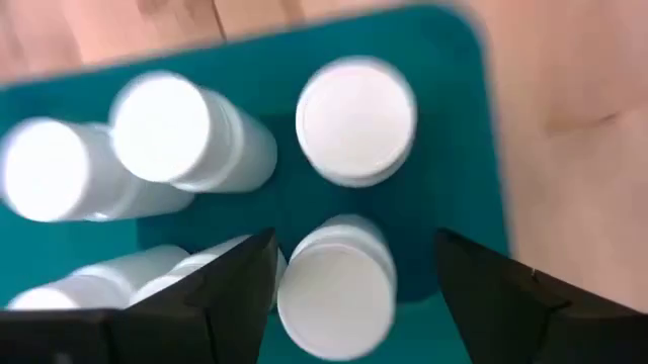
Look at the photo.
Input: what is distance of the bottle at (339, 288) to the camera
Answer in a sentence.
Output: The bottle at (339, 288) lies at roughly 104 mm from the camera.
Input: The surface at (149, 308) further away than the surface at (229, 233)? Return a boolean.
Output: False
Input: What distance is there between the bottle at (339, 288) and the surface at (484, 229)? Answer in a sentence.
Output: The bottle at (339, 288) and the surface at (484, 229) are 94 mm apart.
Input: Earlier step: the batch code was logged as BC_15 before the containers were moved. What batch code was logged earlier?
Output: The batch code logged earlier was BC_15.
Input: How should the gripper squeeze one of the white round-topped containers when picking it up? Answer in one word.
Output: Gently
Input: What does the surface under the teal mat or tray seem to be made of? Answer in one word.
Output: Wood
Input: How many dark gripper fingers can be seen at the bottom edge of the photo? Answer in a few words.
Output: Two gripper fingers
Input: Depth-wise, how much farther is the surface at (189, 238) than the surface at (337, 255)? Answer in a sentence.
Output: The distance from the camera to the surface at (189, 238) minus the distance to the surface at (337, 255) comes out to 74 mm.
